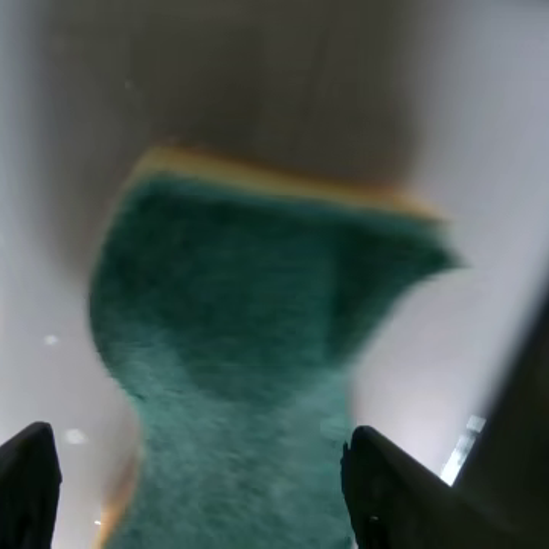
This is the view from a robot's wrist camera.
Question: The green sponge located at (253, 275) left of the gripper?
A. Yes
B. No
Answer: B.

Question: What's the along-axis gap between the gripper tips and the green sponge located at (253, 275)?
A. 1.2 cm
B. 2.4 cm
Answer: A.

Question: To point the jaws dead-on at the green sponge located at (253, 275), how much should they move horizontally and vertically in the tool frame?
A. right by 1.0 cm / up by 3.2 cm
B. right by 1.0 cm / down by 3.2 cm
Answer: A.

